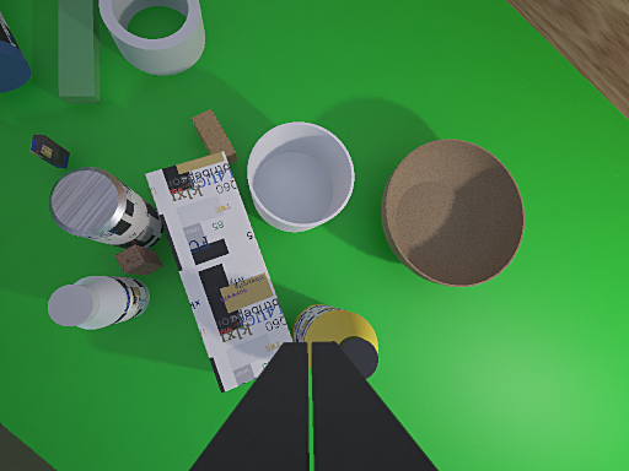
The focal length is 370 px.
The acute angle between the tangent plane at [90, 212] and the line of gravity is 90°.
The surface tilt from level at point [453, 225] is 0°.
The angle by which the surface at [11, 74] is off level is 90°.
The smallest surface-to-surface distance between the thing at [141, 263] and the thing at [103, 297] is 0.8 centimetres.
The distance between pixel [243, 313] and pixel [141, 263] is 10.1 centimetres.
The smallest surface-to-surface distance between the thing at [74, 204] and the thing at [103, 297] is 2.8 centimetres.
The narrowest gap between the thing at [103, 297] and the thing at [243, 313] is 4.6 centimetres.
